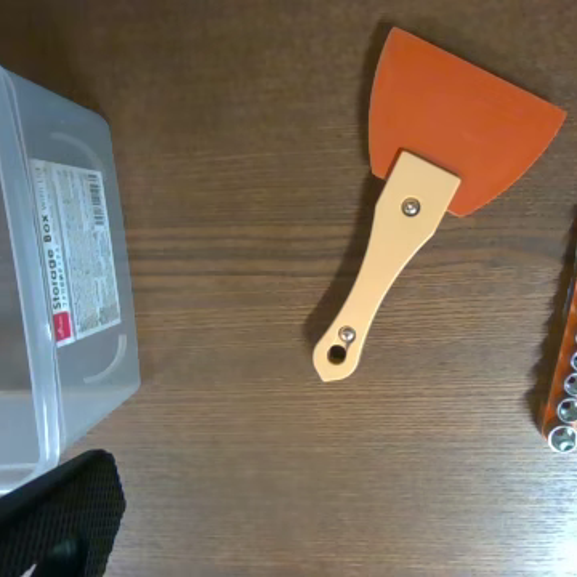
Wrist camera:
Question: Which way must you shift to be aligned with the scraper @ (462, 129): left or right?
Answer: right

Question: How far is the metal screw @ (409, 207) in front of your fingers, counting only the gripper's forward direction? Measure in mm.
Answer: about 195 millimetres

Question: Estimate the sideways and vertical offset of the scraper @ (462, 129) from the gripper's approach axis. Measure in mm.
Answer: right 49 millimetres / up 34 millimetres

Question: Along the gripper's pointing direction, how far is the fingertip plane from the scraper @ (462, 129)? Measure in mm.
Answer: about 205 millimetres

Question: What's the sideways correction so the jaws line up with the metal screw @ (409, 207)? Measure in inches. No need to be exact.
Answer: right 1 inch

